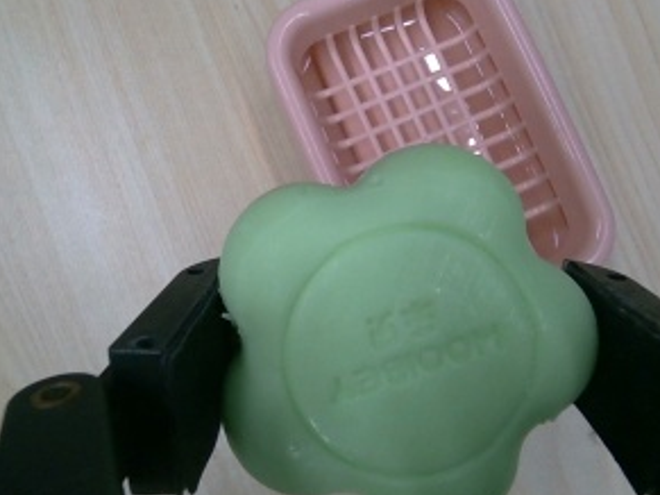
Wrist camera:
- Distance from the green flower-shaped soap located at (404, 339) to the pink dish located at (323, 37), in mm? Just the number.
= 128
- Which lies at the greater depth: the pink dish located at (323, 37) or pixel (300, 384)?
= pink dish located at (323, 37)
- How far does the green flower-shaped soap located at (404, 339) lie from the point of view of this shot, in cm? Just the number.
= 6.6
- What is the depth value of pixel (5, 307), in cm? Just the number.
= 18.5
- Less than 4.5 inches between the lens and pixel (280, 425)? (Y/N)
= Y.
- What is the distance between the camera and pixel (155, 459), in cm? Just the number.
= 6.7
